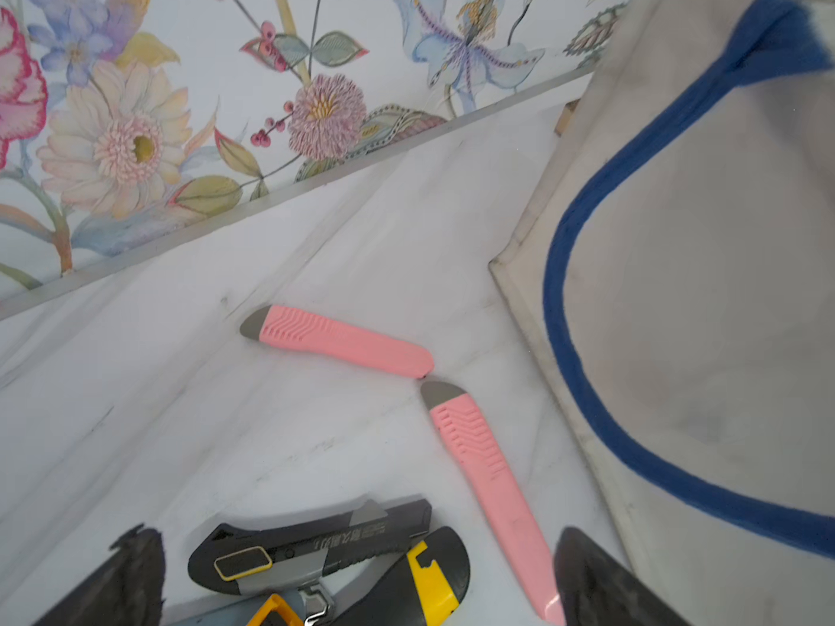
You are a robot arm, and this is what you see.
To aim directly at the black-and-yellow handle, the end effector must shift, in its own camera frame, down.
The camera depth at the pink knife seen at column 285, row 327 is 323 mm.
Only counting the approach direction, the black-and-yellow handle is forward of the fingertip plane by 75 mm.
